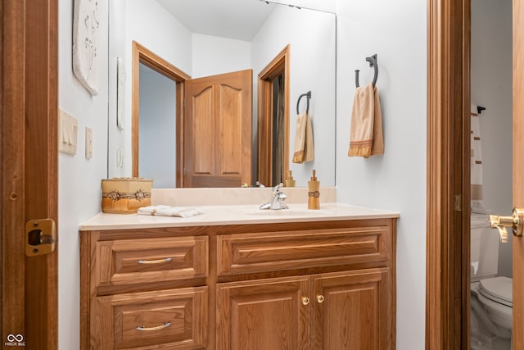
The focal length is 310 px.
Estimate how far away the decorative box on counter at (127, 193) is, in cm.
139.4
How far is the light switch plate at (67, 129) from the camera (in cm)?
87.6
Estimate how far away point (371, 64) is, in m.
1.592
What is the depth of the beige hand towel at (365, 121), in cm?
158.0
